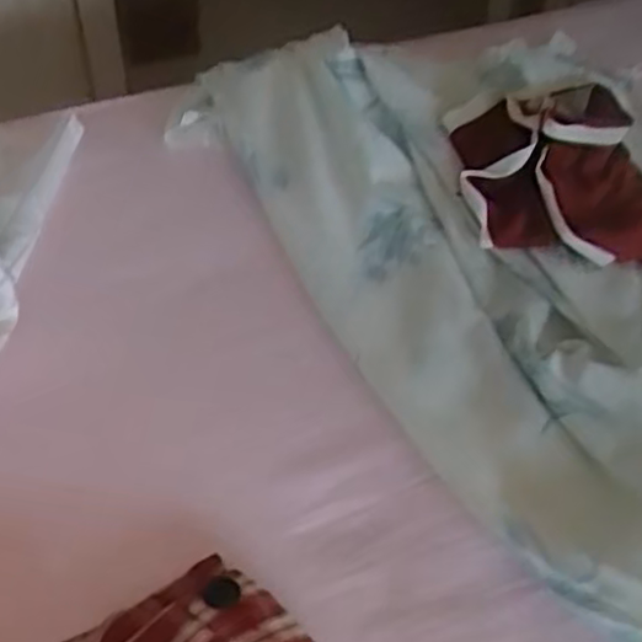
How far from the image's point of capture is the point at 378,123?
2.272 feet

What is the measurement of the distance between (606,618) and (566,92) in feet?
1.423

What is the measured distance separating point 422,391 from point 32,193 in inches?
12.54

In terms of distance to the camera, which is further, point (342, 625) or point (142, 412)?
point (142, 412)

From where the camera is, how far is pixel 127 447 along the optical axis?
1.786ft

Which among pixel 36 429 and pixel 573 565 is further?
pixel 36 429

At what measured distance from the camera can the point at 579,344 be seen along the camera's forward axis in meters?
0.562

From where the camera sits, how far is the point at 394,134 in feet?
2.257

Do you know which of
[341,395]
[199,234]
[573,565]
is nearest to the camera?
[573,565]

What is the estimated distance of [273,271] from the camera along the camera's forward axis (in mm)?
629

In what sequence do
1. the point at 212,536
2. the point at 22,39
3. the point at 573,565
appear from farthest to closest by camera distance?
the point at 22,39 → the point at 212,536 → the point at 573,565

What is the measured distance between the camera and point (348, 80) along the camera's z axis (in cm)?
70.9

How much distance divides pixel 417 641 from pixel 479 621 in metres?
0.037

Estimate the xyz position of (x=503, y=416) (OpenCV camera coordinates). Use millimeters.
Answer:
(118, 62, 555)

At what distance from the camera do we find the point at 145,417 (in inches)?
21.92

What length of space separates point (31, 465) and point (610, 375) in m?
0.367

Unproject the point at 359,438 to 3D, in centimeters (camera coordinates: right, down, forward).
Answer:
(2.5, 7.6, 55.8)

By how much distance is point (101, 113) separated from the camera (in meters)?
0.750

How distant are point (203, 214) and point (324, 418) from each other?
199 millimetres

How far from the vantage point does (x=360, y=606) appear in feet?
1.611

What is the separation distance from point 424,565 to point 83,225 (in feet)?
1.195

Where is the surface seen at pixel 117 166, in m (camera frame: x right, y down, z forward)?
(-0.167, -0.127, 0.712)

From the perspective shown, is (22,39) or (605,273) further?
(22,39)
